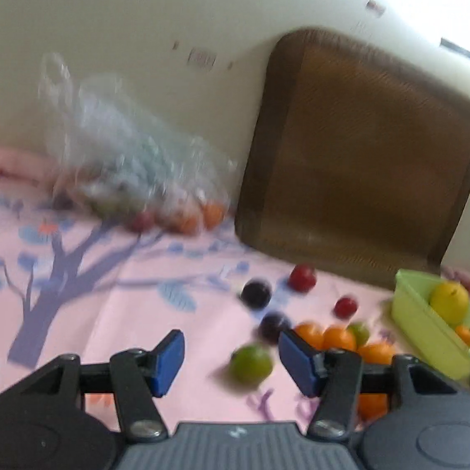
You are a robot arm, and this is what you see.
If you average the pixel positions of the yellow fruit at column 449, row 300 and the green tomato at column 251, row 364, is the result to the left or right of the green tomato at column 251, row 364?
Right
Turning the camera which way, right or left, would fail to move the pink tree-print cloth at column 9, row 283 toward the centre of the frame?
Right
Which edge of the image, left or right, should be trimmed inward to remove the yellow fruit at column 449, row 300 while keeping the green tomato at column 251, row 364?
Right
